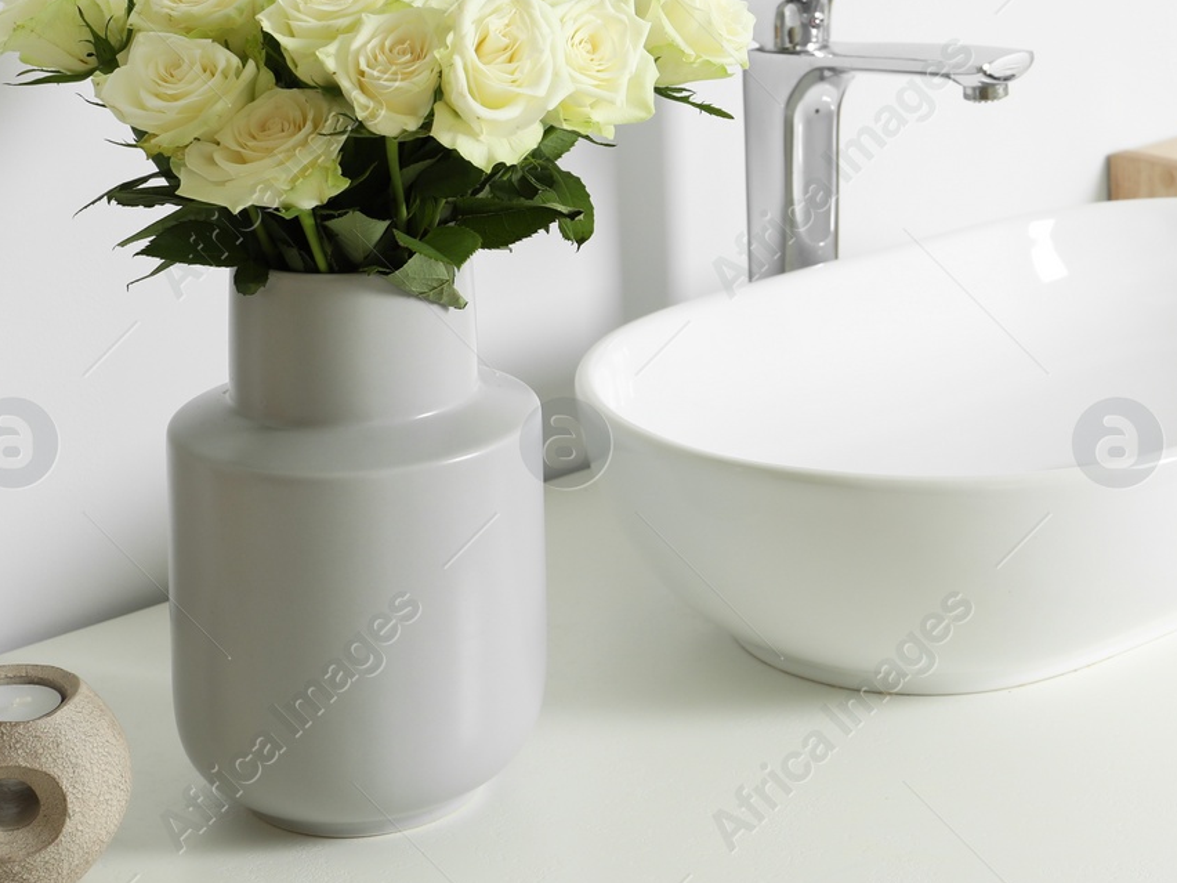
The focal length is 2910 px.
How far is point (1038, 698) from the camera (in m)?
1.378
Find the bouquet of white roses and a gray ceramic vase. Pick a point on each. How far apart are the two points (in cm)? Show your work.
Bouquet of white roses: pixel (370, 76), depth: about 120.8 cm
Gray ceramic vase: pixel (355, 561), depth: about 125.9 cm
Gap across the image: about 20.8 cm
Depth gap = 125.9 - 120.8 = 5.1 cm
Straight-line distance = sqrt(gap across the image^2 + depth gap^2) = sqrt(20.8^2 + 5.1^2) = 21.4 cm
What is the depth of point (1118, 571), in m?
1.340
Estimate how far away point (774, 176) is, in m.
1.623
